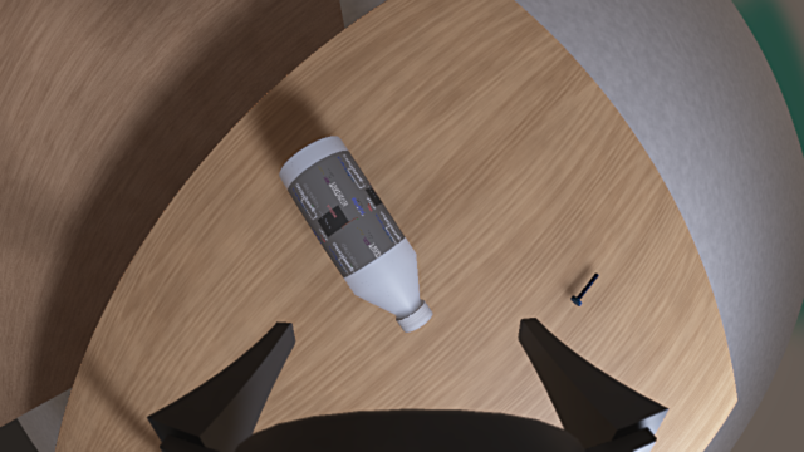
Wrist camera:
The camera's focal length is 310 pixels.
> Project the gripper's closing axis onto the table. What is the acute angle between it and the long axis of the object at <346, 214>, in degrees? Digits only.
58
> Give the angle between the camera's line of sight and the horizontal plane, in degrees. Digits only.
87
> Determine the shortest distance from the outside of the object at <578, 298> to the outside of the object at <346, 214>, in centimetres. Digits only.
16.0
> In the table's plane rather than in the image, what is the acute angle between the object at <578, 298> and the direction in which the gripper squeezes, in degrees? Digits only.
44
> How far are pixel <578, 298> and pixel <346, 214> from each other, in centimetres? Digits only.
25.6
